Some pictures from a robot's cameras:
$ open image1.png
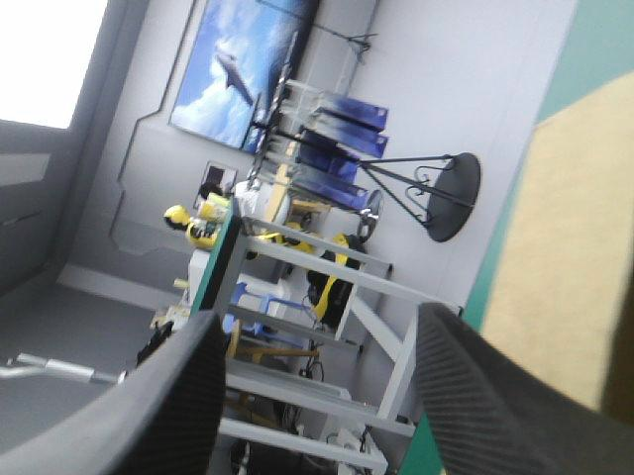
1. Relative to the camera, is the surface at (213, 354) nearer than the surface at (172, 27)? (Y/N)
Y
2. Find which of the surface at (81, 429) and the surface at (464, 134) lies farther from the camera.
As for the surface at (81, 429) and the surface at (464, 134), the farther away is the surface at (464, 134).
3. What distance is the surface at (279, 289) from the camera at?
In camera coordinates, the surface at (279, 289) has a depth of 14.1 ft.
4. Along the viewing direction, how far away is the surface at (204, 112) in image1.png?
The z-distance from the camera to the surface at (204, 112) in image1.png is 15.7 ft.
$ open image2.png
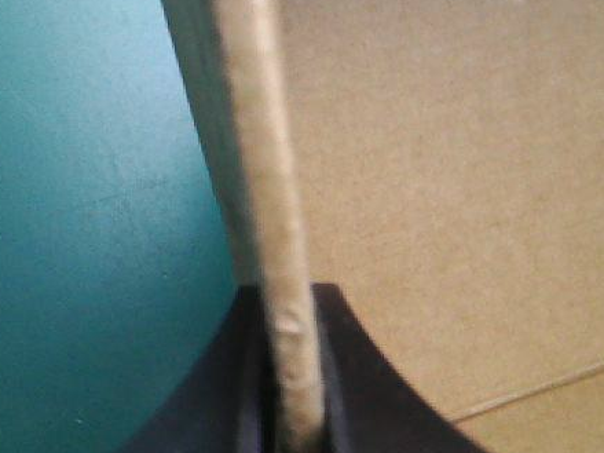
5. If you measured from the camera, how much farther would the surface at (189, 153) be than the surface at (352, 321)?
Behind the surface at (352, 321), at a greater camera distance, sits the surface at (189, 153), by 0.8 ft.
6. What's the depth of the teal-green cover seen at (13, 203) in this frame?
From where the picture was taken, the teal-green cover seen at (13, 203) is about 1.0 ft away.
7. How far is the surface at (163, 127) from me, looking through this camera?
The distance from the camera to the surface at (163, 127) is 1.1 ft.
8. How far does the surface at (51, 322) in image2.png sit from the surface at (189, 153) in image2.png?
In the real scene, the surface at (189, 153) in image2.png and the surface at (51, 322) in image2.png are separated by 0.3 ft, point to point.
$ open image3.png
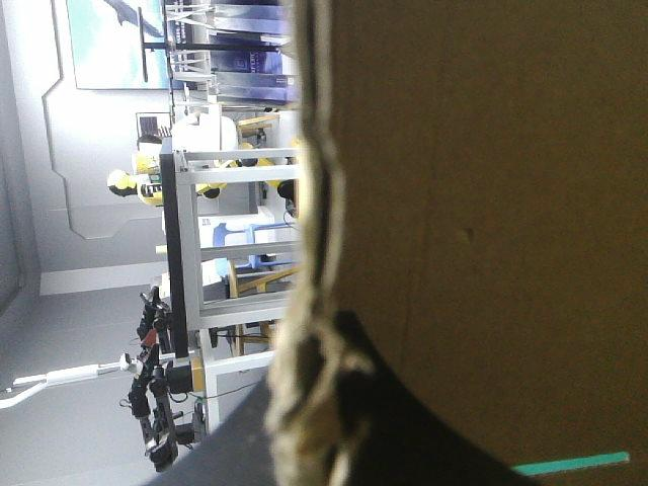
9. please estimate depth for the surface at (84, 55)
The z-distance from the camera to the surface at (84, 55) is 14.1 ft.
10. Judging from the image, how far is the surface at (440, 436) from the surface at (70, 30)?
The real-world distance between the surface at (440, 436) and the surface at (70, 30) is approximately 16.2 ft.
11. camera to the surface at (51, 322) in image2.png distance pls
The distance between the lens and the surface at (51, 322) in image2.png is 1.0 ft.
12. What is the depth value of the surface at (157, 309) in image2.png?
Seen from the camera, the surface at (157, 309) in image2.png lies at a depth of 1.1 ft.
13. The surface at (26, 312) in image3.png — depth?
The surface at (26, 312) in image3.png appears at a camera distance of 13.7 ft.
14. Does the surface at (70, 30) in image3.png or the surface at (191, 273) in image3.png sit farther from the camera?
Of the surface at (70, 30) in image3.png and the surface at (191, 273) in image3.png, the one sitting further away is the surface at (70, 30) in image3.png.
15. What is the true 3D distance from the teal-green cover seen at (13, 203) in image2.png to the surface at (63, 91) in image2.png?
The real-world distance between the teal-green cover seen at (13, 203) in image2.png and the surface at (63, 91) in image2.png is approximately 0.2 ft.
